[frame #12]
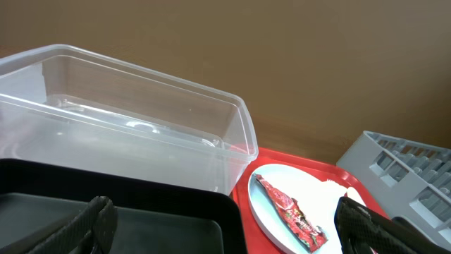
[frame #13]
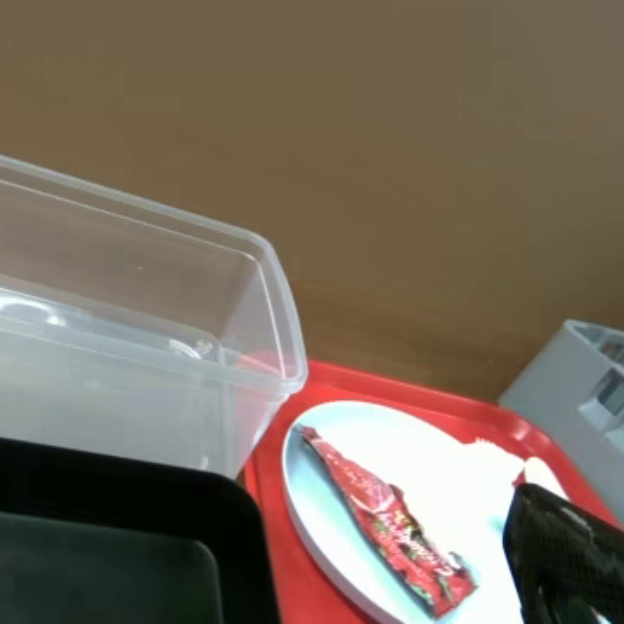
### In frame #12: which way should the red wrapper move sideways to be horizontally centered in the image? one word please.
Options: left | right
left

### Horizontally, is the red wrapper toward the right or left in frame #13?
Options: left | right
right

